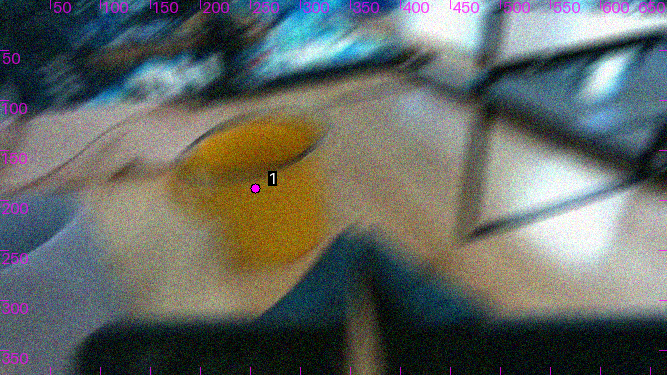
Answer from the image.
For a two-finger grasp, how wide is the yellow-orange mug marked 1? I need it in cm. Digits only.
12.9

